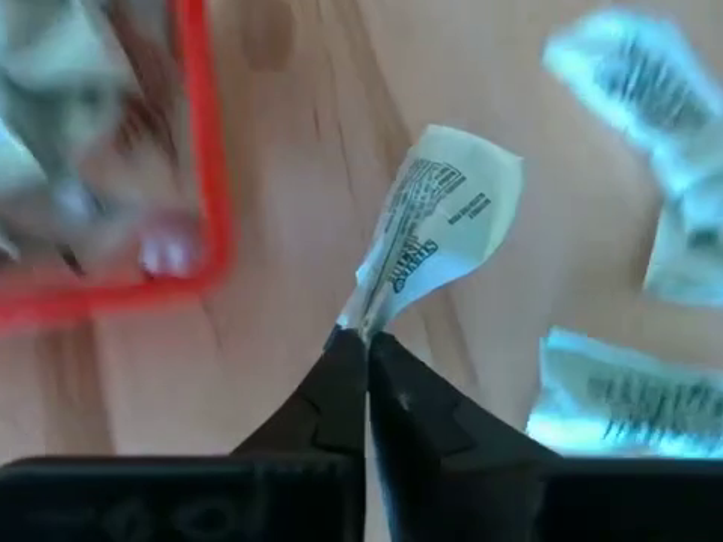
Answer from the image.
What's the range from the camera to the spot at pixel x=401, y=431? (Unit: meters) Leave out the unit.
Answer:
0.076
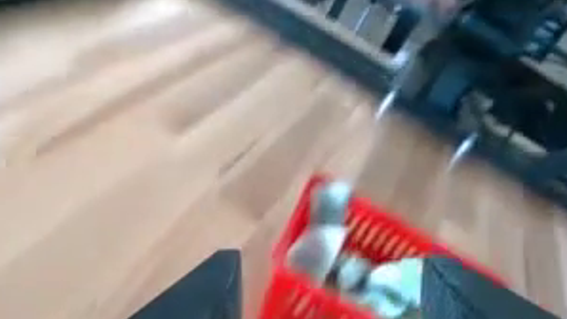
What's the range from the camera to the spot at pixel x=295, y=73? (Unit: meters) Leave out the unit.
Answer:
0.705
